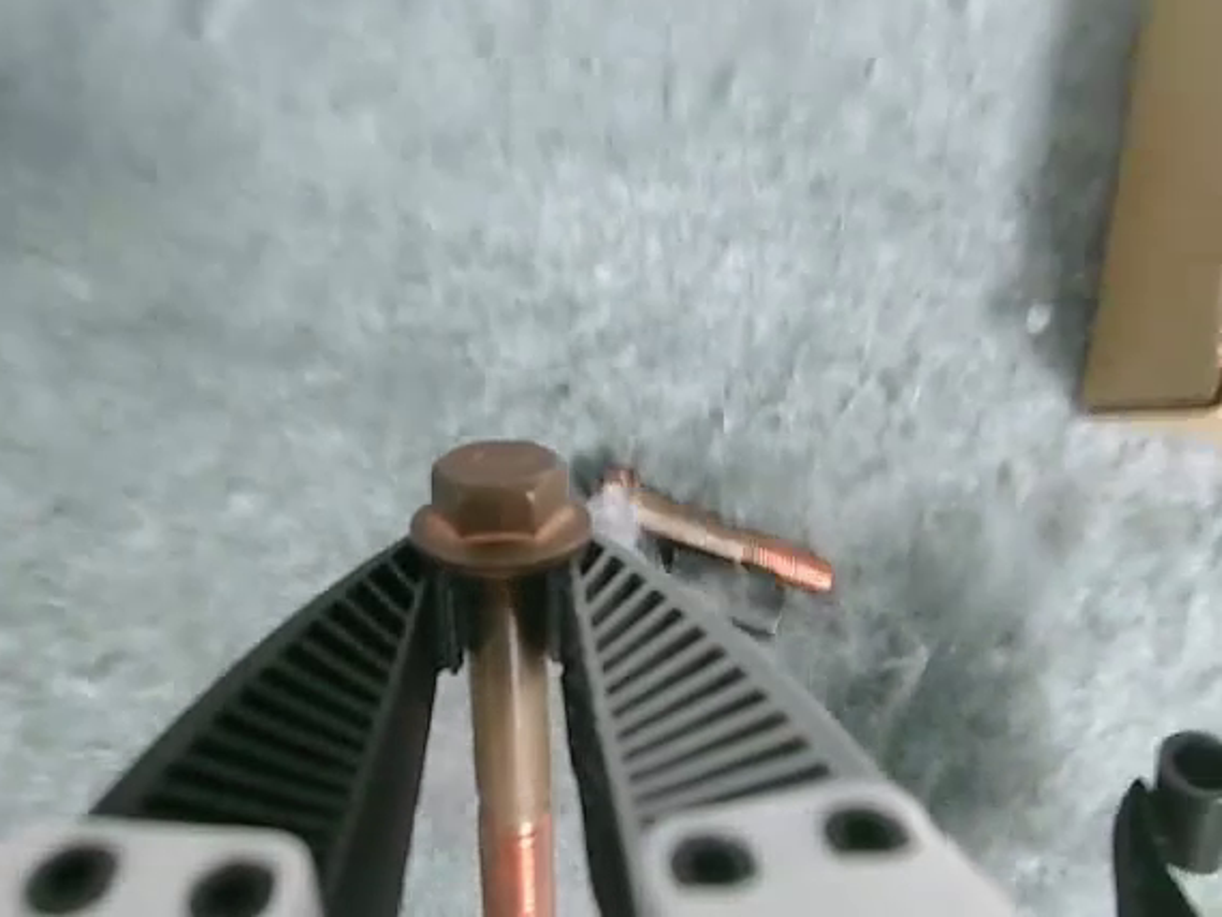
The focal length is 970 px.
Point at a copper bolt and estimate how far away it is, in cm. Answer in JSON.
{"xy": [666, 518], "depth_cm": 25.7}
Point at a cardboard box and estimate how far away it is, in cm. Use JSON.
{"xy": [1152, 374], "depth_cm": 26.8}
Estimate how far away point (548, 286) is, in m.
0.27
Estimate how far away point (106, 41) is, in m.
0.26
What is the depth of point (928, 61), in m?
0.28
